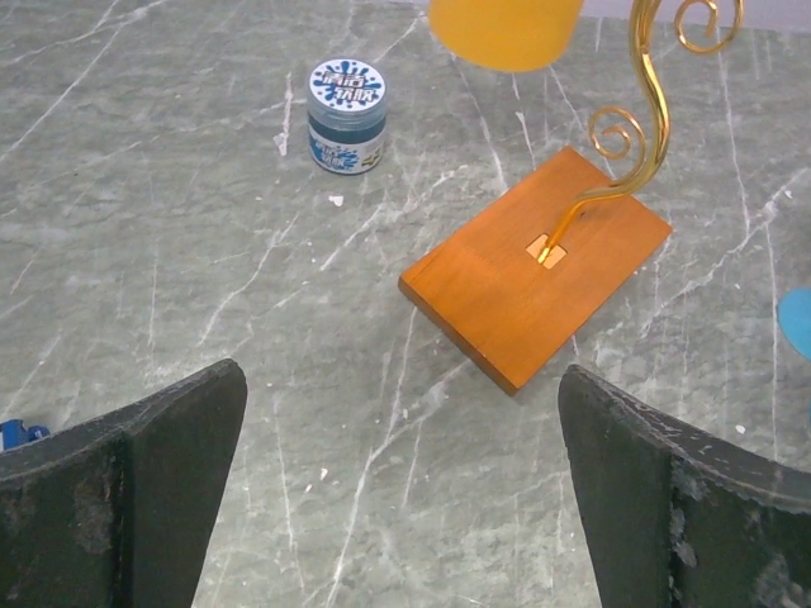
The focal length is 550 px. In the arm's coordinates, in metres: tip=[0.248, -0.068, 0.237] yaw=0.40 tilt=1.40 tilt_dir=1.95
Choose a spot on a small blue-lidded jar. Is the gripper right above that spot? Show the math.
Small blue-lidded jar: pixel (347, 88)
Spot straight below the gripper: (359, 507)
Gap right in the picture ≈ -0.033 m
Gap up in the picture ≈ 0.295 m
Picture right, in the arm's axes = (cos(yaw), sin(yaw)) = (cos(0.40), sin(0.40)) = (0.921, 0.389)
Picture up, in the arm's axes = (-sin(yaw), cos(yaw)) = (-0.389, 0.921)
Move = gap right × picture right + gap up × picture up = -0.033 × (0.921, 0.389) + 0.295 × (-0.389, 0.921) = (-0.145, 0.259) m
Goal = tip + move = (0.248, -0.068) + (-0.145, 0.259) = (0.103, 0.191) m
Distance to move = √((-0.145)² + 0.259²) = 0.297 m
Lined up (within 0.02 m)? 0.297 ≥ 0.02, so no
